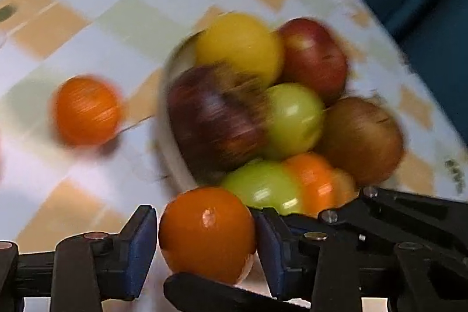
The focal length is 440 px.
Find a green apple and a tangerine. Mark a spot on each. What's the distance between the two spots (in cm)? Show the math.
Green apple: pixel (296, 109), depth ≈ 25.4 cm
Tangerine: pixel (206, 228), depth ≈ 14.1 cm
Difference in the image plane ≈ 6.6 cm
Depth difference = 25.4 - 14.1 = 11.3 cm
Straight-line distance = √(difference in the image plane² + depth difference²) = √(6.6² + 11.3²) = 13.1 cm
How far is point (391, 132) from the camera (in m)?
0.268
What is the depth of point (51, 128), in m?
0.219
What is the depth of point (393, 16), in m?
0.655
